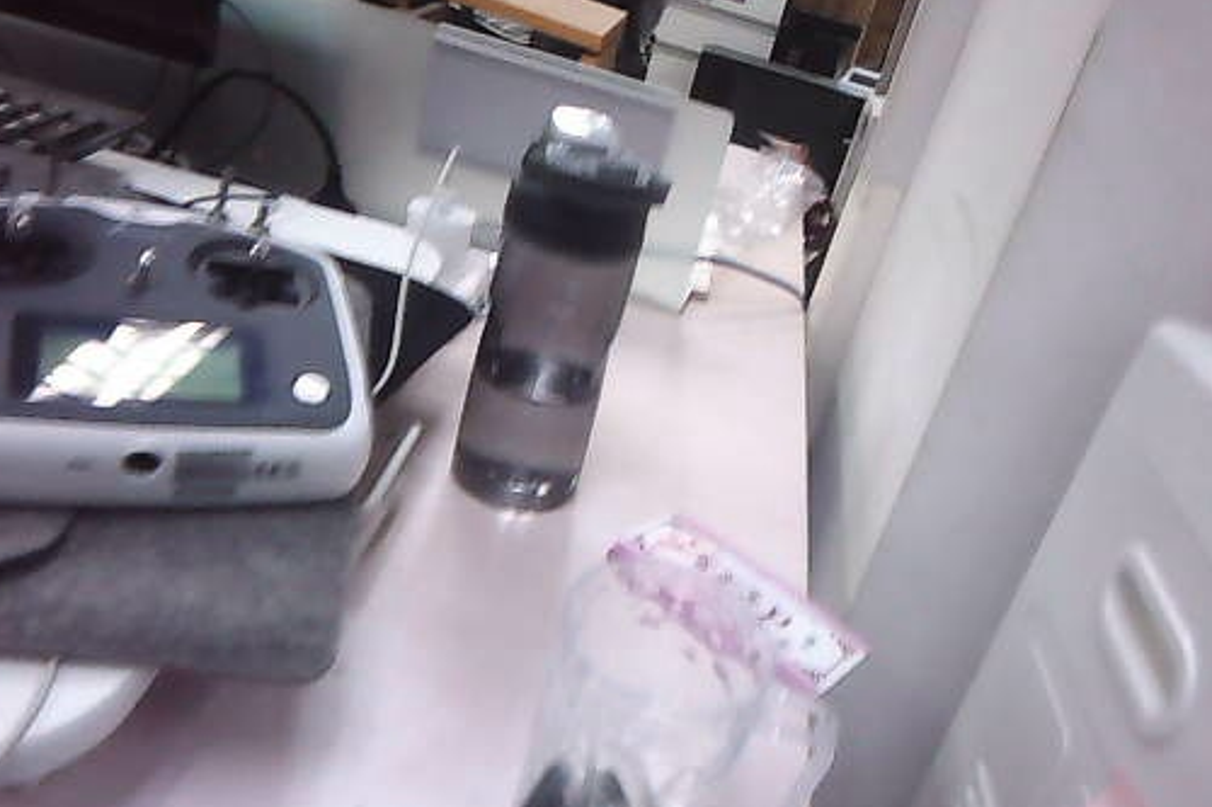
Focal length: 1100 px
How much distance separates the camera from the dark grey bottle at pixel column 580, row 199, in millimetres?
About 511 mm from the camera.
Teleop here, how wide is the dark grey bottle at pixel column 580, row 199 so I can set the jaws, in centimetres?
About 6.3 cm across.
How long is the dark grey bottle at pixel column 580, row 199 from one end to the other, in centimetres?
About 20.6 cm.
